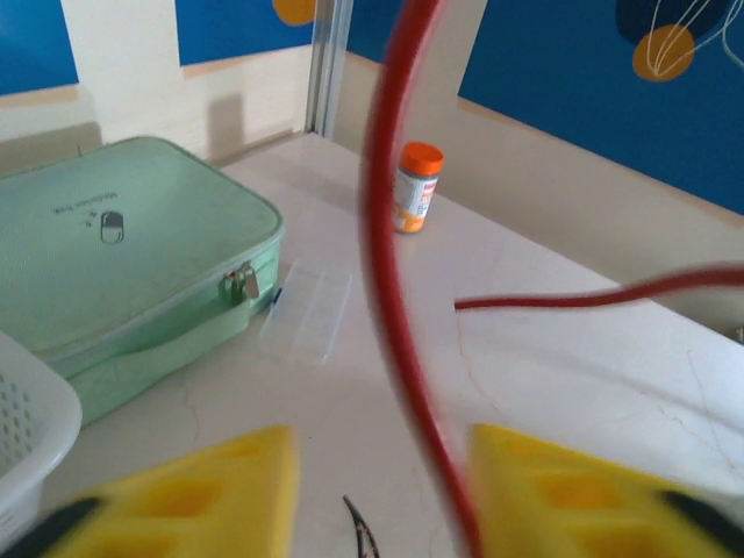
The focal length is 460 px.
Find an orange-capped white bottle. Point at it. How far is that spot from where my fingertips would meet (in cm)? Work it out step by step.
Where the fingertips would meet: at (380, 448), depth ≈ 9.4 cm
Orange-capped white bottle: at (420, 167), depth ≈ 54.2 cm
Forward = object depth − fingertip depth = 54.2 − 9.4 = 44.8 cm
Right of the fingertips ≈ 5.5 cm
Down from the fingertips ≈ -16.5 cm
Distance = √(forward² + right² + down²) = √(44.8² + 5.5² + (-16.5)²) = 48.1 cm
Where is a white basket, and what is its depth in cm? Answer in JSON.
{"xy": [40, 406], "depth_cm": 23.9}
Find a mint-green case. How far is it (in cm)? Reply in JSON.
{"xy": [141, 255], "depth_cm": 35.9}
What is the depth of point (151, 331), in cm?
32.8
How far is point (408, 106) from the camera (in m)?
0.736
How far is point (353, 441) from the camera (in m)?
0.370
